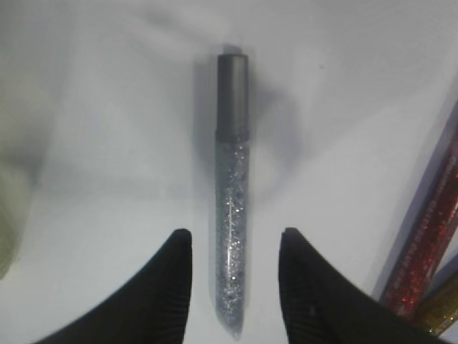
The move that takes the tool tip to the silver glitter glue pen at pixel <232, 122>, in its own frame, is 0 centimetres to the left, 4 centimetres up and 3 centimetres forward.
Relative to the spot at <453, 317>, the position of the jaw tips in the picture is higher.
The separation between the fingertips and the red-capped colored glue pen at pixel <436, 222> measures 9 centimetres.
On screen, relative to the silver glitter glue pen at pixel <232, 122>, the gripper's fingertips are lower.
